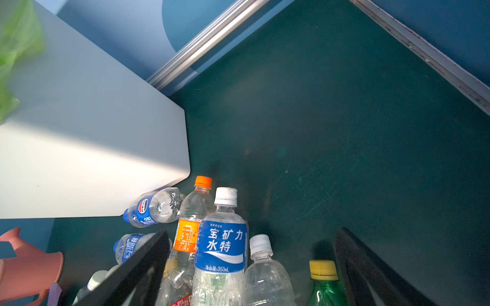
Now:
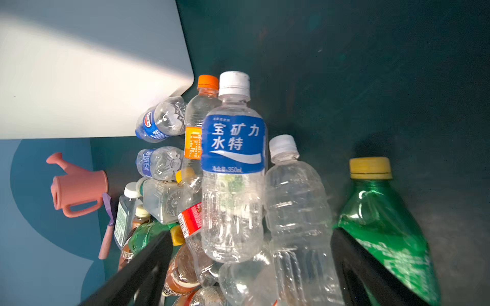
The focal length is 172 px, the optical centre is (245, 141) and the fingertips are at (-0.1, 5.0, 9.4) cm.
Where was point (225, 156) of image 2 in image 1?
[216, 256]
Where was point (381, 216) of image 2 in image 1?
out of view
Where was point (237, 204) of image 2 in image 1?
[222, 302]
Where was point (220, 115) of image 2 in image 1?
[215, 222]
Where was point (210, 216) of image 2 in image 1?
out of view
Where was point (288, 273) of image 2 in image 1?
out of view
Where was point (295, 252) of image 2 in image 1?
out of view
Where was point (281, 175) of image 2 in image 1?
[258, 273]
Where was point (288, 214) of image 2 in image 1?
out of view
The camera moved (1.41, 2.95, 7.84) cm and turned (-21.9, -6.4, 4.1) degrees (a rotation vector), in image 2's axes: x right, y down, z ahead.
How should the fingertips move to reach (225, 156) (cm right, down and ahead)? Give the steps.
In image 1: (216, 256)
Lens distortion: small, but non-square pixels can throw off triangulation
Depth by eye ≈ 14.2 cm
Right of the camera = (x − centre x) × depth ÷ focal length = (225 − 245) × 14.2 ÷ 172 = -1.7 cm
Down from the camera = (y − centre y) × depth ÷ focal length = (156 − 141) × 14.2 ÷ 172 = 1.2 cm
From the fingertips = (right, down, depth) − fingertips = (-1.7, 1.2, 14.2) − (-0.1, 5.0, 9.4) = (-1.6, -3.8, 4.8) cm
Between the fingers? no
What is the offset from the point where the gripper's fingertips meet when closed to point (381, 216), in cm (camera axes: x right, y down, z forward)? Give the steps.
In image 1: out of view, so can't triangulate
Depth by eye ≈ 13.9 cm
Right of the camera ≈ 11.0 cm
Down from the camera ≈ 5.7 cm
From the fingertips = (right, down, depth) − fingertips = (11.0, 5.7, 13.9) − (-0.1, 5.0, 9.4) = (11.1, 0.7, 4.5) cm
Between the fingers? no
